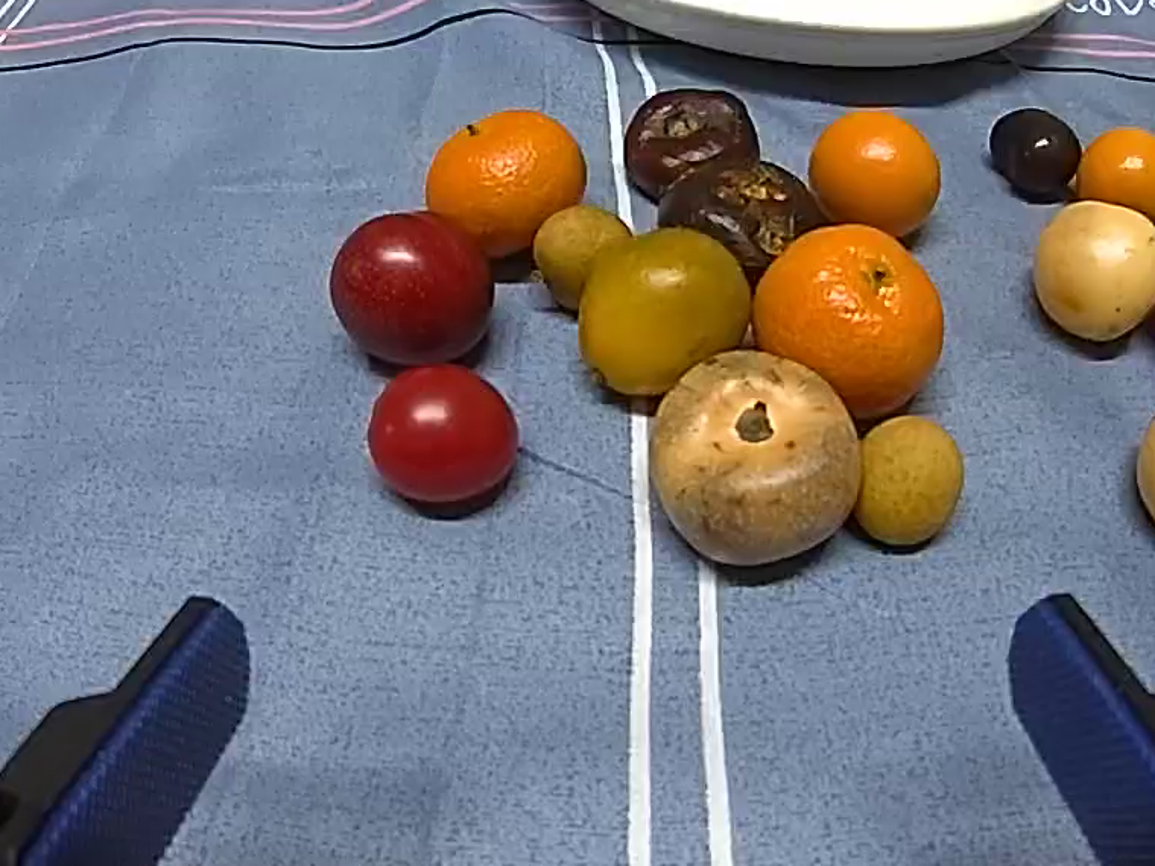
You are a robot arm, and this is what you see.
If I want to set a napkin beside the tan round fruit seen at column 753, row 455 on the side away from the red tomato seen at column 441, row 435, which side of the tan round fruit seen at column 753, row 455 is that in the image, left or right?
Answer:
right
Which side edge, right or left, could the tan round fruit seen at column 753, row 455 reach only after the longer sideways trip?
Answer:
left
